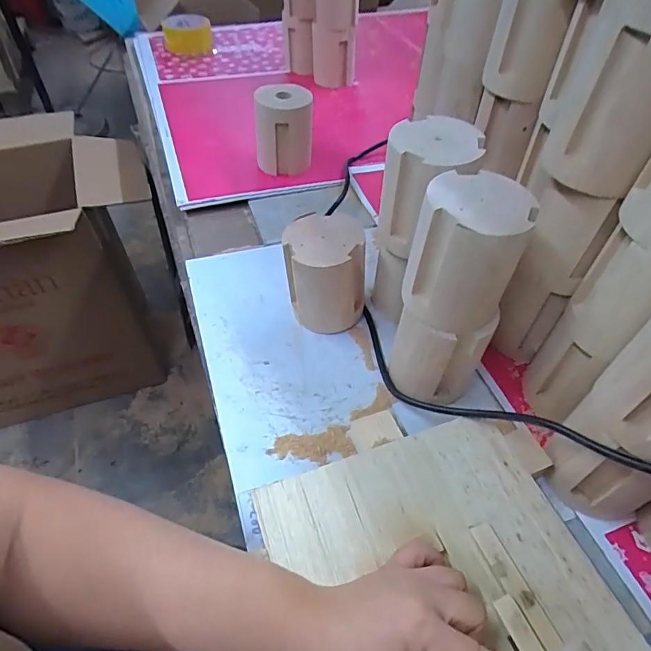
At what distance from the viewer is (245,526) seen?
364 millimetres

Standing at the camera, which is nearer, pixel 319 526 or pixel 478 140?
pixel 319 526

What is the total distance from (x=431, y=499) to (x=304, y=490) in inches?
3.80

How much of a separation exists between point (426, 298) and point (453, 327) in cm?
3.3

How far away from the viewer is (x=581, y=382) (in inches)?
15.26

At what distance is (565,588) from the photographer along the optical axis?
1.028 ft

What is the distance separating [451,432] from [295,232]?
0.765 ft

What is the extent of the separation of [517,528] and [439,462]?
70mm

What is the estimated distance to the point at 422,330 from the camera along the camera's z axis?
0.381 meters

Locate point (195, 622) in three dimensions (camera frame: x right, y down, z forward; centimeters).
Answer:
(-7.0, 16.0, 24.9)

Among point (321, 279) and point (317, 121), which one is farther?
point (317, 121)

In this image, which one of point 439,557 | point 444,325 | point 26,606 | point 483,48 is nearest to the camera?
point 26,606

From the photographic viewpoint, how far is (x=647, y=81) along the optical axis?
281 millimetres

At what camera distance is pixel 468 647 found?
24.5cm

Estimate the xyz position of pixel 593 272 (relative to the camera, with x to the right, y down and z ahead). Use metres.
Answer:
(0.208, -0.041, 0.359)

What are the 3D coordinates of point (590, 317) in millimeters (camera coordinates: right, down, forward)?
(207, -6, 360)

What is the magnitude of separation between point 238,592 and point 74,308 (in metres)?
0.867

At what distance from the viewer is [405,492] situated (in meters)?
0.355

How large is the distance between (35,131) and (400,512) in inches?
43.39

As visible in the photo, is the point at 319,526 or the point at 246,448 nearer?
the point at 319,526

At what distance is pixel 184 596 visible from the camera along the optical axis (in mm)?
251

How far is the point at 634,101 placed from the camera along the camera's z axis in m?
0.291

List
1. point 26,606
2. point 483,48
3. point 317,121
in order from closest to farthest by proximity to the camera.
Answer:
point 26,606, point 483,48, point 317,121
